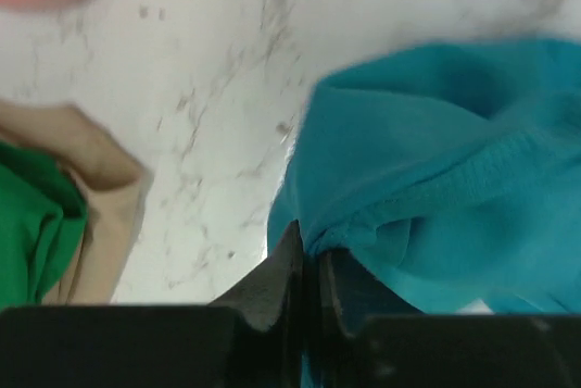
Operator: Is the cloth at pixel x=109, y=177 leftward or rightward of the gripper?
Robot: Left.
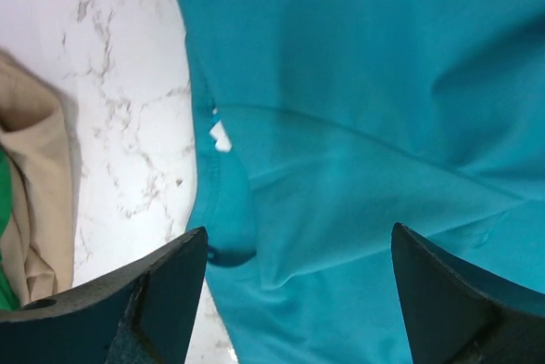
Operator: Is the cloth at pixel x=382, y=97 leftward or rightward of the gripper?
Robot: Right.
